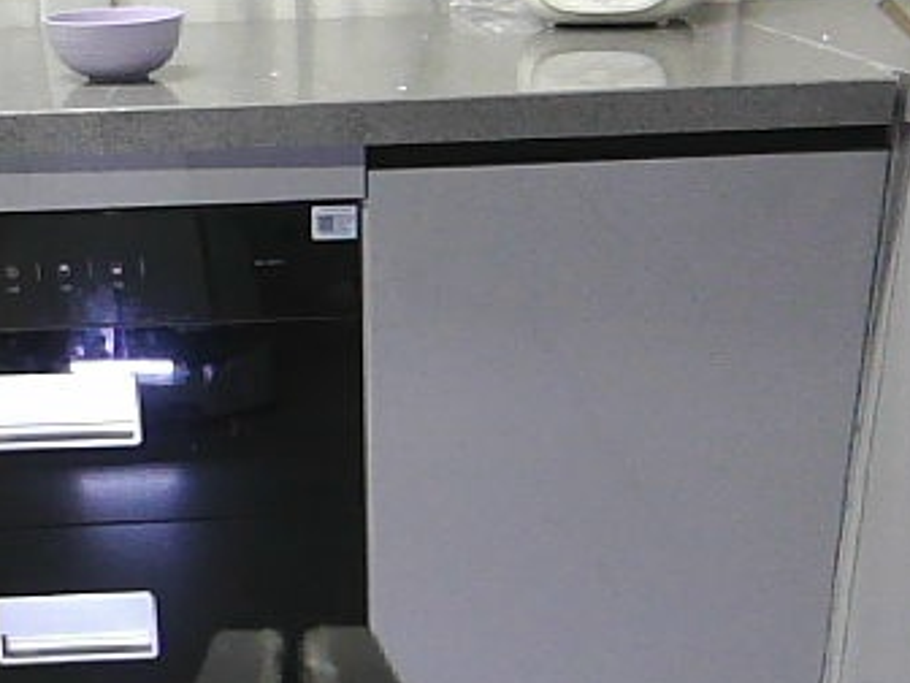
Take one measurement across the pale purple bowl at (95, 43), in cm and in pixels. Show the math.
Actual span: about 11.7 cm
Edges: (50, 43), (177, 43)
Span in pixels = 177 - 50 = 127 px
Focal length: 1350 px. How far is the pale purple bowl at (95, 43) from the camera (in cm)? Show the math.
Depth = focal length * actual span / span in pixels = 1350 * 11.7 / 127 = 124.4 cm
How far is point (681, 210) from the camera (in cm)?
119.0
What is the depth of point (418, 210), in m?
1.191
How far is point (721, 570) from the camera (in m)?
1.336
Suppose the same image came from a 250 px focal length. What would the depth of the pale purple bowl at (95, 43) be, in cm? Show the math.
Depth = focal length * actual span / span in pixels = 250 * 11.7 / 127 = 23.0 cm
